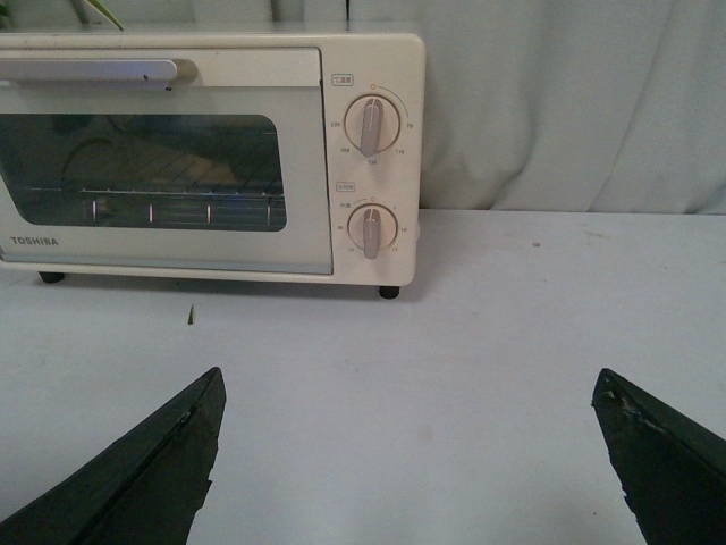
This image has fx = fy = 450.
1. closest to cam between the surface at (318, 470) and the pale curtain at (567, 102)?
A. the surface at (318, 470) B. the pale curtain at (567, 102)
A. the surface at (318, 470)
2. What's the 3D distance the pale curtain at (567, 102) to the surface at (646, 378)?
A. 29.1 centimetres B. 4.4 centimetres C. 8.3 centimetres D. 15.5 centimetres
A. 29.1 centimetres
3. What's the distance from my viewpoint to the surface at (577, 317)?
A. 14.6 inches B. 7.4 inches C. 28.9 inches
A. 14.6 inches
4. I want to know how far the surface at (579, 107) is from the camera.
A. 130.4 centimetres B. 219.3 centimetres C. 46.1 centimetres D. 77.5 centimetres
C. 46.1 centimetres
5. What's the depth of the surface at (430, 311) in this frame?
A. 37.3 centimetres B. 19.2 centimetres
A. 37.3 centimetres
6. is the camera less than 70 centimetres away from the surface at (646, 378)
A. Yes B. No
A. Yes
